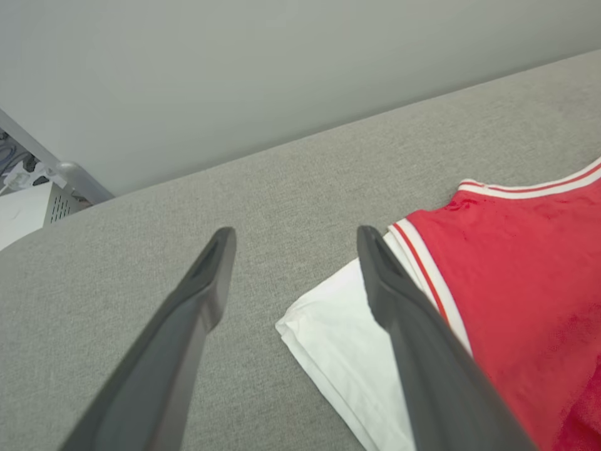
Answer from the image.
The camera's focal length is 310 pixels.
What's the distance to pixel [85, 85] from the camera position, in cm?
41.1 cm.
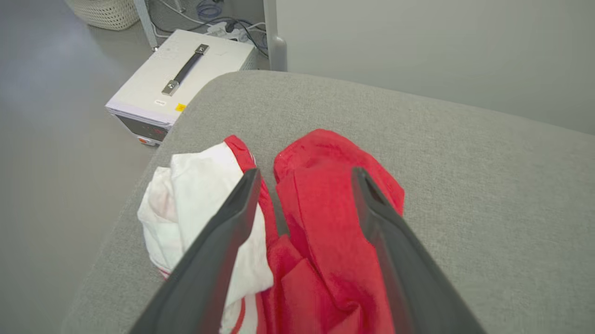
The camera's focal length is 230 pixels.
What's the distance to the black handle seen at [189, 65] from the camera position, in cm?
57.8 cm.
